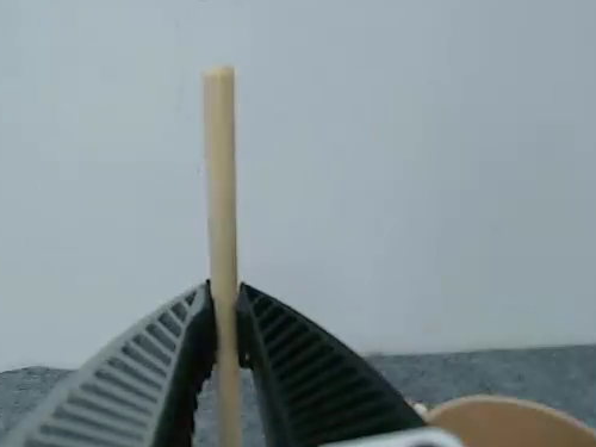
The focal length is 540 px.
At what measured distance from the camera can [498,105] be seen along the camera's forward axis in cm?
44.4

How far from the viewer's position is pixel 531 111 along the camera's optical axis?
45.2 cm

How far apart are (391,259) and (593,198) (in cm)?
19.1

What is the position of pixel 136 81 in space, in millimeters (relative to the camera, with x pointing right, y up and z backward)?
(-119, 105, -389)

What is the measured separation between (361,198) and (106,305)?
9.67 inches

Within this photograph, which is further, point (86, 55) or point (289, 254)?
point (289, 254)

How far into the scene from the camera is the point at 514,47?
1.380 feet

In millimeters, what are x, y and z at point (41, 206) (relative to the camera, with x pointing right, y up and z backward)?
(-206, 13, -421)

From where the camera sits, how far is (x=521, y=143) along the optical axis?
468 mm

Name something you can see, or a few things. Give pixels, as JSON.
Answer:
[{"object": "wooden chopstick", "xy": [219, 177]}]

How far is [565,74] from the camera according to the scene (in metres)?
0.439

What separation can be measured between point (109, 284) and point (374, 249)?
240mm

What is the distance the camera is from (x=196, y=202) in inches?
17.56

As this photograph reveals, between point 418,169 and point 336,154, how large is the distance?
0.074m

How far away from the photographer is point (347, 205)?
1.548ft

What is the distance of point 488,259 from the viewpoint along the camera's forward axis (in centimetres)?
52.5
